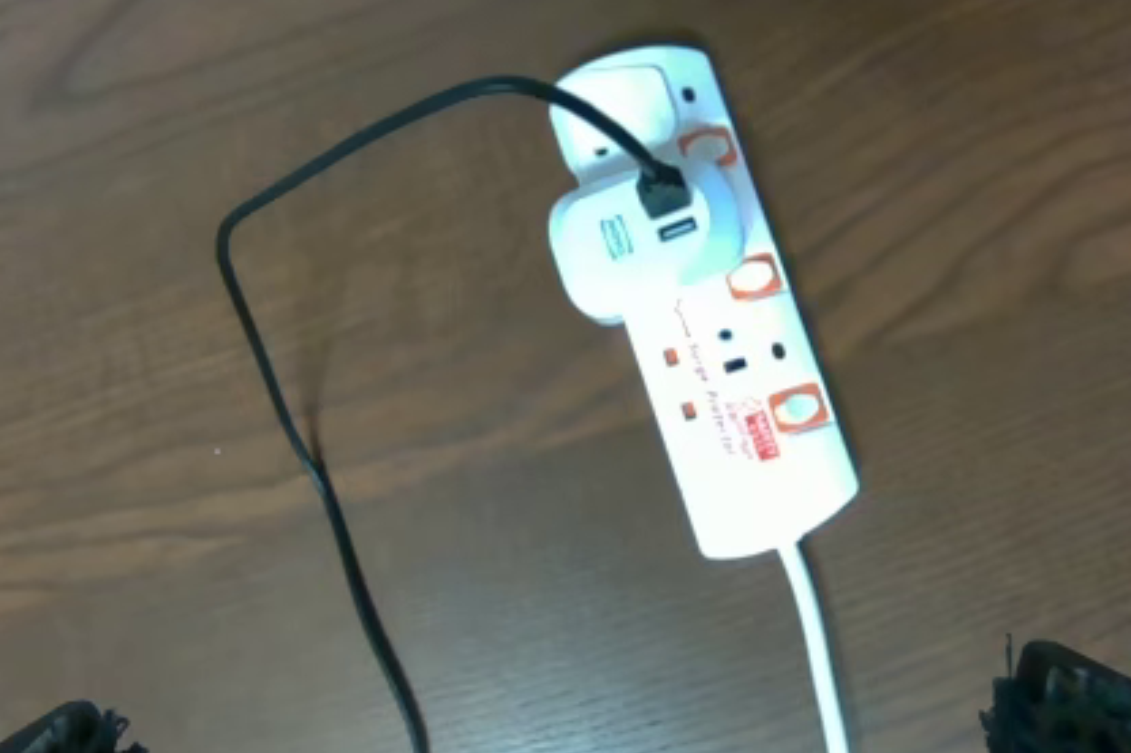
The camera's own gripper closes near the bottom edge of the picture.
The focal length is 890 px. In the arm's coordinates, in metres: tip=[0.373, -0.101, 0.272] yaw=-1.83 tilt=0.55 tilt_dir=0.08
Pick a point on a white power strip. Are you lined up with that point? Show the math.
White power strip: at (678, 275)
Where the gripper would land: (664, 561)
Offset right in the image ≈ 0.009 m
Offset up in the image ≈ 0.105 m
Image right, in the arm's axes = (cos(yaw), sin(yaw)) = (cos(-1.83), sin(-1.83)) = (-0.256, -0.967)
Image up, in the arm's axes = (-sin(yaw), cos(yaw)) = (0.967, -0.256)
Move = offset right × image right + offset up × image up = 0.009 × (-0.256, -0.967) + 0.105 × (0.967, -0.256) = (0.099, -0.036) m
Target = tip + move = (0.373, -0.101) + (0.099, -0.036) = (0.472, -0.137) m
Distance to move = √(0.099² + (-0.036)²) = 0.105 m
Lined up (within 0.02 m)? 0.105 ≥ 0.02, so no
